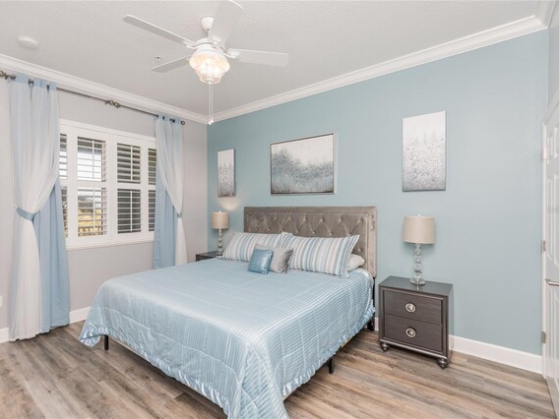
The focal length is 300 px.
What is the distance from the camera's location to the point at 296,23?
251 cm

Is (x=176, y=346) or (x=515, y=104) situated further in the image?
(x=515, y=104)

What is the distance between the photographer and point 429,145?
3064 mm

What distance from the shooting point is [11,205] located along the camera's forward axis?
10.1 feet

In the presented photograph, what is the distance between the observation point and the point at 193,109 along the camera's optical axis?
15.4 feet

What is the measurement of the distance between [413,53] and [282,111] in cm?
172

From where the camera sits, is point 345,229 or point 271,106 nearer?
point 345,229

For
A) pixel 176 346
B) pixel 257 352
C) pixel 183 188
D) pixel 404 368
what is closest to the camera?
pixel 257 352

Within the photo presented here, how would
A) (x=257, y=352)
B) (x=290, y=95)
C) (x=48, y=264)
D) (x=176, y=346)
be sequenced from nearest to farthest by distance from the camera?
(x=257, y=352)
(x=176, y=346)
(x=48, y=264)
(x=290, y=95)

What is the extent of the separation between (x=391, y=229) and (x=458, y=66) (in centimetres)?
169

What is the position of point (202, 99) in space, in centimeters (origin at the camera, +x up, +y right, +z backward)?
(156, -111, -426)

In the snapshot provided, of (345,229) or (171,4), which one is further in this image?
(345,229)

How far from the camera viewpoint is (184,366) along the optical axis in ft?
6.66

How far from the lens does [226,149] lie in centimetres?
489

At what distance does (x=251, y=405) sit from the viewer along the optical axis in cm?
168

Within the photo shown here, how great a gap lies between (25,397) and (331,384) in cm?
226

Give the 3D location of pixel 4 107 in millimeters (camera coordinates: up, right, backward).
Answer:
(1063, -2872, -3026)

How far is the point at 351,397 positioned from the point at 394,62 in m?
3.15

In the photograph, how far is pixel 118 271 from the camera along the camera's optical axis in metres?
4.01

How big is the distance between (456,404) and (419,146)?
223 cm

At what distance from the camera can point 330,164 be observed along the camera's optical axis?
3743mm

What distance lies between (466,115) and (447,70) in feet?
1.62

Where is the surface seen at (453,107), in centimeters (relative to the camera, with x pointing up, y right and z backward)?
(97, 165, -296)
